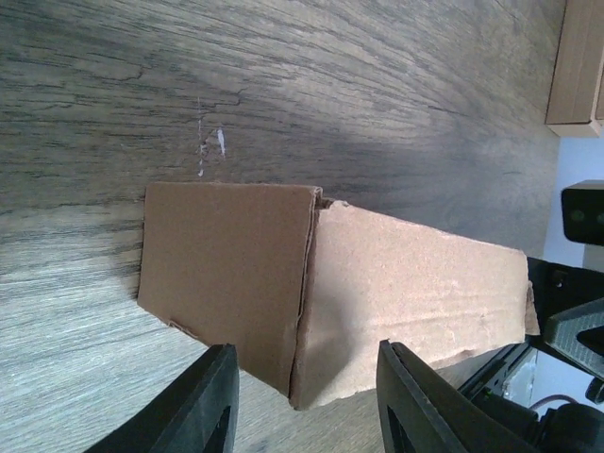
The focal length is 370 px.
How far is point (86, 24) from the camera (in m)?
0.125
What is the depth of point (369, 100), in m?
0.237
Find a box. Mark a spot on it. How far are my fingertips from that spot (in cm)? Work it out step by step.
Where the fingertips would meet: at (308, 364), depth ≈ 9.5 cm
Box: at (294, 276), depth ≈ 8.9 cm
Ahead = object depth - fingertip depth = 8.9 - 9.5 = -0.6 cm
Right of the fingertips ≈ -0.3 cm
Down from the fingertips ≈ -2.4 cm
Straight-line distance = sqrt(ahead^2 + right^2 + down^2) = sqrt((-0.6)^2 + (-0.3)^2 + (-2.4)^2) = 2.5 cm
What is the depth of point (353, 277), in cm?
9.8
